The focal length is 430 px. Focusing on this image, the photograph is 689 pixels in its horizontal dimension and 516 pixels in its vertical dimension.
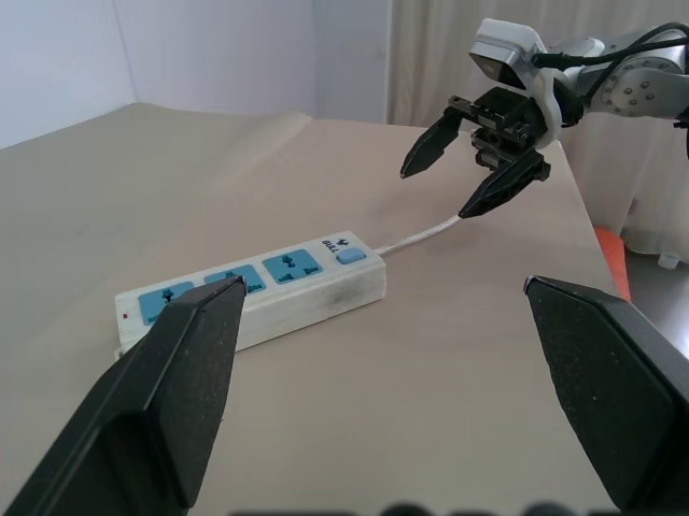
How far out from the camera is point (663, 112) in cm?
32.9

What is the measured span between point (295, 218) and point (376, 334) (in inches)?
7.58

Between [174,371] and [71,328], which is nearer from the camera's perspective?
[174,371]

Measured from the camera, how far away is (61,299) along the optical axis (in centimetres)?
34.0

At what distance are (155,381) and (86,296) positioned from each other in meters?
0.337

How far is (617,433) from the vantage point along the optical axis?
6.9 centimetres

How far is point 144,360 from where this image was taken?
65mm

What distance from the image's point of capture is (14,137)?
65.7cm

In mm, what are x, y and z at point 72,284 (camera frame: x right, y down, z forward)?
(-234, 22, 357)

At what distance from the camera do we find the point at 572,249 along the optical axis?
38.2cm

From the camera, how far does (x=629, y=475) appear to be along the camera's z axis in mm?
66

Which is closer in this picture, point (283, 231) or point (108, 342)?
point (108, 342)

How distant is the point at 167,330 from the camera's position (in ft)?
0.234

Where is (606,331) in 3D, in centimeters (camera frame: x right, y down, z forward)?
(4.5, 1.3, 7.1)

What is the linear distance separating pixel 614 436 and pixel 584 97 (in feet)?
1.150

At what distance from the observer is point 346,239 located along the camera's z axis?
33.9 cm

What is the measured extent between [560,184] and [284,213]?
0.334 m

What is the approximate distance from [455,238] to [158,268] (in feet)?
0.902

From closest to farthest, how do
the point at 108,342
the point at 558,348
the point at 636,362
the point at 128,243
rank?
the point at 636,362, the point at 558,348, the point at 108,342, the point at 128,243

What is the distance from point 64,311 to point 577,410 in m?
0.363

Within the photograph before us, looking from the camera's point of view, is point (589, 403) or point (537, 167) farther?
point (537, 167)

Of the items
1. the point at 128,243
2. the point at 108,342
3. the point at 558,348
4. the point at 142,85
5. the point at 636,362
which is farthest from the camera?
the point at 142,85

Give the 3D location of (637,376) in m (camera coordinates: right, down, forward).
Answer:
(0.045, 0.018, 0.064)
